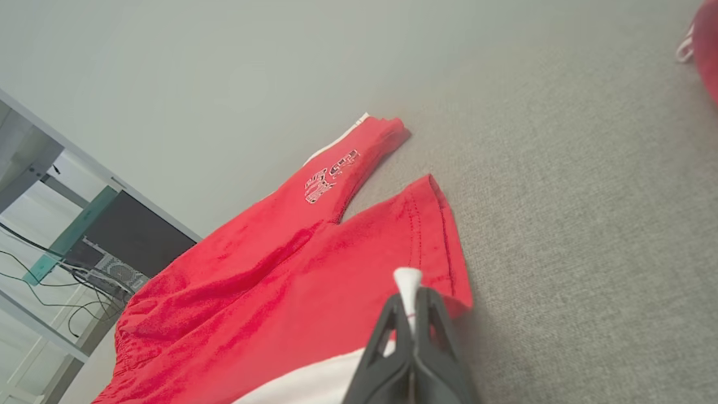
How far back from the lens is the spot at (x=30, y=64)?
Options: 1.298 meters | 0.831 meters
0.831 meters
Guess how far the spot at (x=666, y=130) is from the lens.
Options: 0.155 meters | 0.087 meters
0.155 meters
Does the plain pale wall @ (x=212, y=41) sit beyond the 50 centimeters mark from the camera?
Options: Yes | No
Yes
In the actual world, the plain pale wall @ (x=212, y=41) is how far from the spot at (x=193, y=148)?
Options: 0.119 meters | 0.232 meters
0.232 meters
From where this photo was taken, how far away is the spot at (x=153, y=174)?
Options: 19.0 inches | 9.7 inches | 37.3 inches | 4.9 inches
37.3 inches
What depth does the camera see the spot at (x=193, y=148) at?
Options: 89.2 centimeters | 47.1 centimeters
89.2 centimeters
